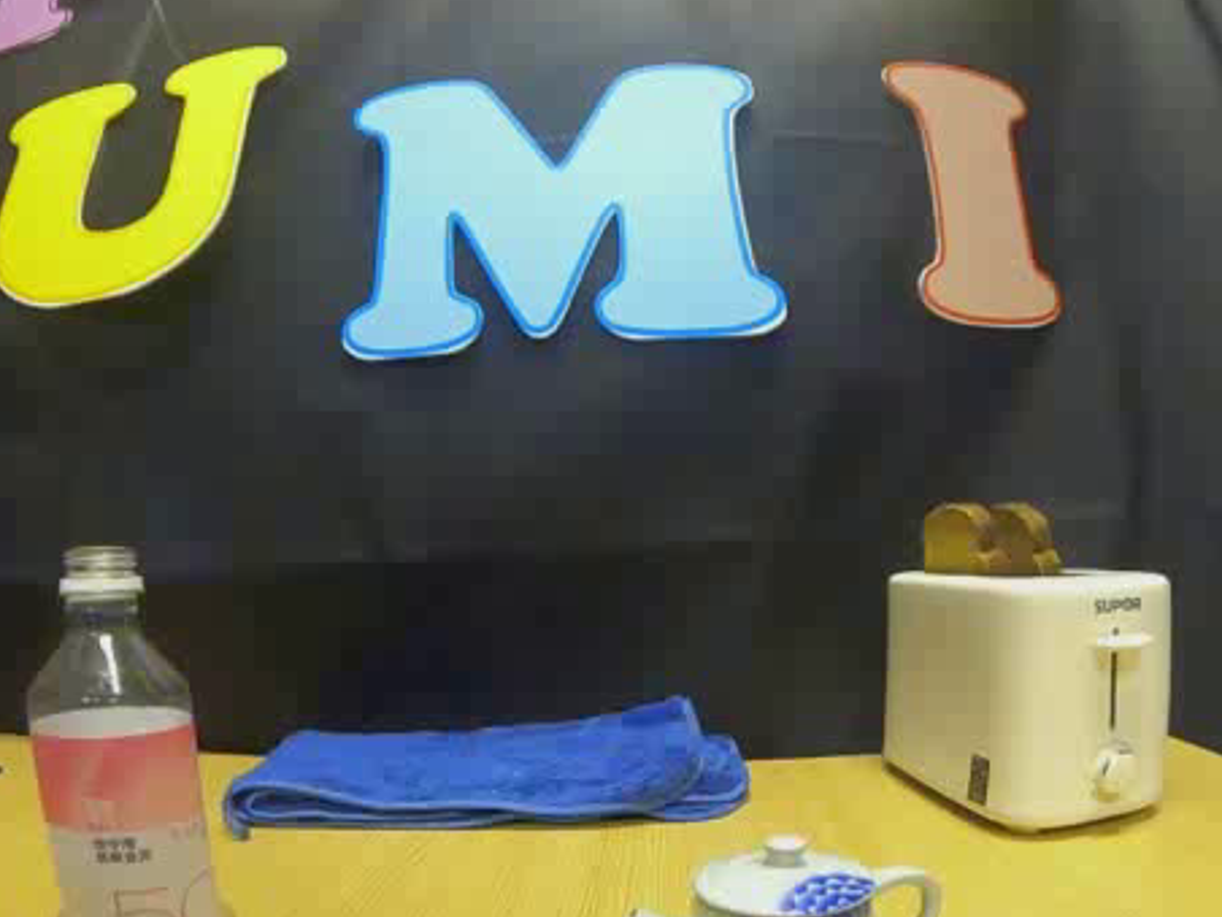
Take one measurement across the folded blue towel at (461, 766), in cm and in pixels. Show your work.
Actual size ≈ 35.7 cm
Opposite edges: (240, 775), (743, 756)
Apparent size = √((743 - 240)² + (775 - 756)²) = 503 px
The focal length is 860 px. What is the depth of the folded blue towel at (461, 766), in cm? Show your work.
Depth = focal length × actual size / apparent size = 860 × 35.7 / 503 = 61.0 cm
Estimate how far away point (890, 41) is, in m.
0.650
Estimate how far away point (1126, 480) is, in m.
0.662
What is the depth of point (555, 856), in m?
0.486
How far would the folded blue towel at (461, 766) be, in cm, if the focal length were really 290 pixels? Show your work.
Depth = focal length × actual size / apparent size = 290 × 35.7 / 503 = 20.6 cm
